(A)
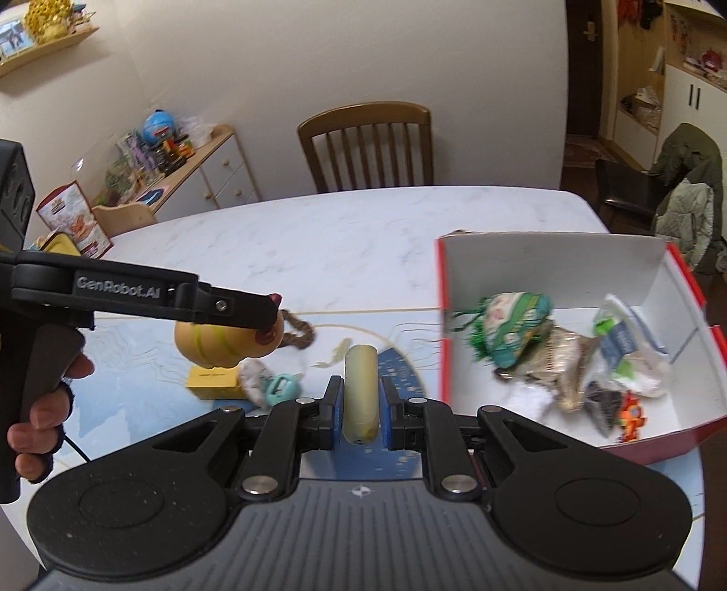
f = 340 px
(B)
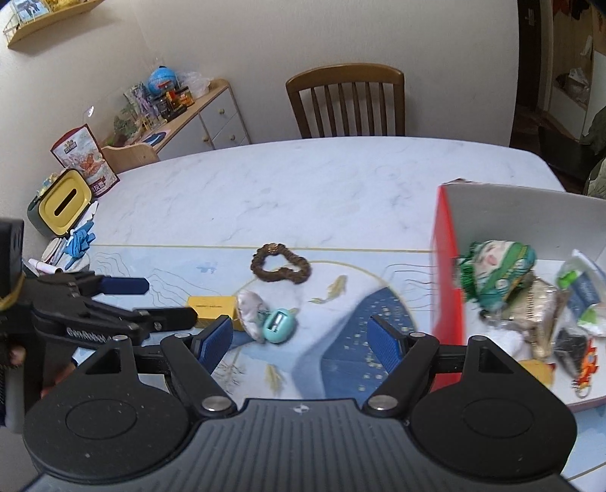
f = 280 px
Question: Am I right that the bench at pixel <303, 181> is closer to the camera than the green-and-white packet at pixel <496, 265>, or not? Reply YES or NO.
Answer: NO.

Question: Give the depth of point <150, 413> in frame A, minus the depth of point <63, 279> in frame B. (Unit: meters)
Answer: 0.174 m.

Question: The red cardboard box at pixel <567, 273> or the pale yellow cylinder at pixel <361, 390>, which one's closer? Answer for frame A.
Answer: The pale yellow cylinder.

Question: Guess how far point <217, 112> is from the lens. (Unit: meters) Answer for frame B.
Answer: About 1.035 m.

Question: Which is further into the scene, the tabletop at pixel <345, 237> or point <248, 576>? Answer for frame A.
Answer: The tabletop at pixel <345, 237>.

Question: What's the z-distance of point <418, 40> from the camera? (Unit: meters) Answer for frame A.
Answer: About 0.863 m.

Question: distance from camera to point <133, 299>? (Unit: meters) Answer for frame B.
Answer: About 0.395 m.

